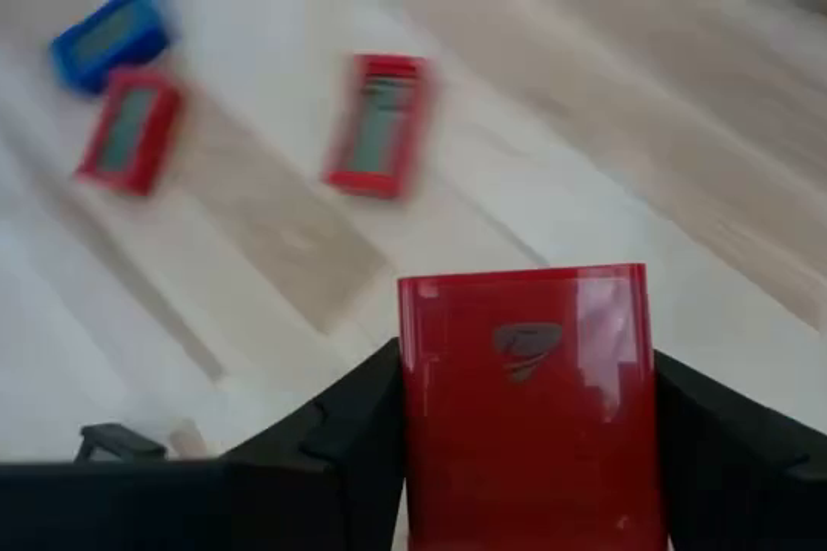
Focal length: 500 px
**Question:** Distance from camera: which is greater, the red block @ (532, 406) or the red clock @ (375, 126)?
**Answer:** Of the two, the red block @ (532, 406) and the red clock @ (375, 126), the farther is the red clock.

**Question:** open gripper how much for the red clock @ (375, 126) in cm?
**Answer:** The red clock @ (375, 126) measures 3.4 centimetres across.

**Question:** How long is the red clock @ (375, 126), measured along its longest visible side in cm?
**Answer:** Lengthwise, the red clock @ (375, 126) comes in at around 6.6 centimetres.

